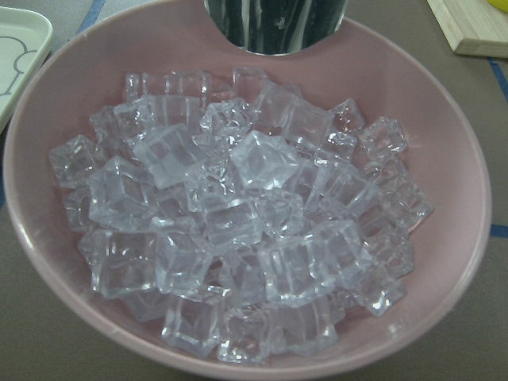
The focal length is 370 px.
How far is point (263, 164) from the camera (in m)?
0.182
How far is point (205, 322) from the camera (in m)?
0.147
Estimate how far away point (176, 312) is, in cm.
14.7
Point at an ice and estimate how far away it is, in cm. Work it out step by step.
Pixel: (76, 159)
Edges: (54, 173), (101, 149)
Span in the image = √((101 − 54)² + (173 − 149)²) = 53 px
Real span ≈ 2.3 cm
Depth = focal length × real span / span in the image = 370 × 2.3 / 53 = 16.1 cm
